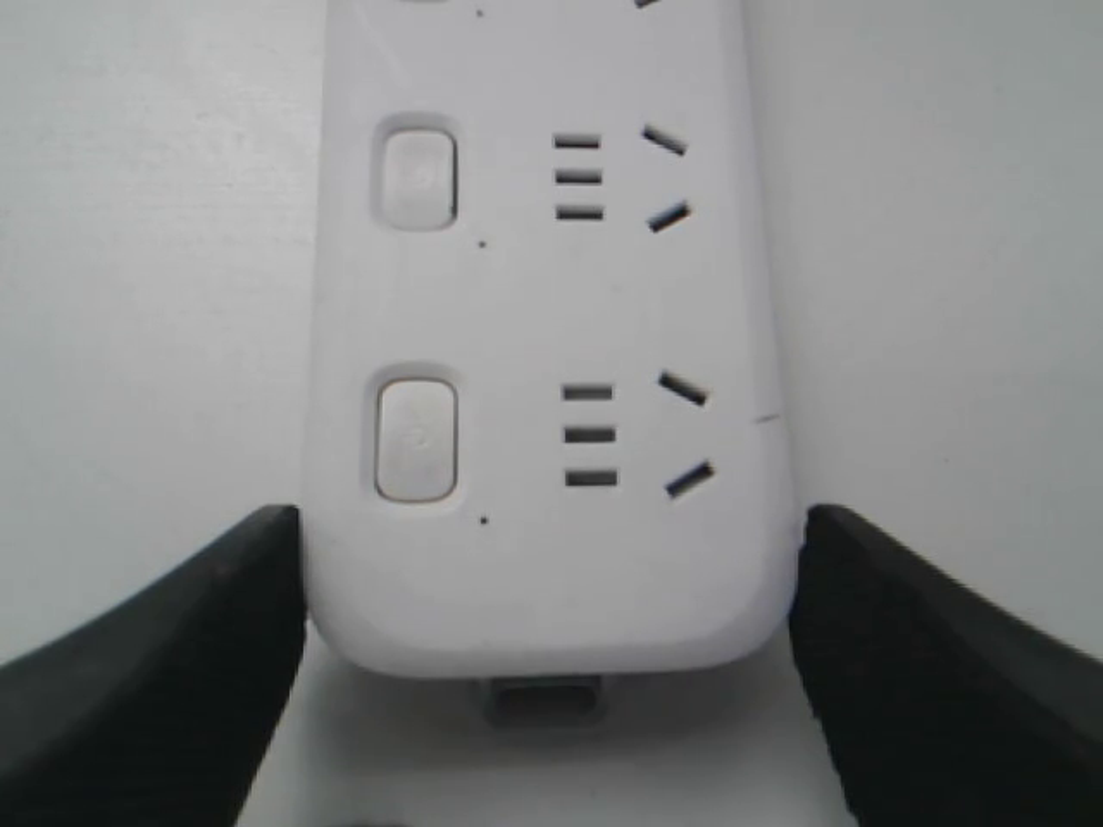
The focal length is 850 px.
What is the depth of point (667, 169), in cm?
14.0
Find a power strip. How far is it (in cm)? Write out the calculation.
Pixel: (548, 491)
Endpoints: (314, 338), (772, 338)
Span in pixels = 772 - 314 = 458 px
True span ≈ 7.0 cm
Distance from the camera = focal length × true span / span in pixels = 850 × 7.0 / 458 = 13.0 cm
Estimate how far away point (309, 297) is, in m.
0.159
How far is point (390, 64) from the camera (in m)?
0.144
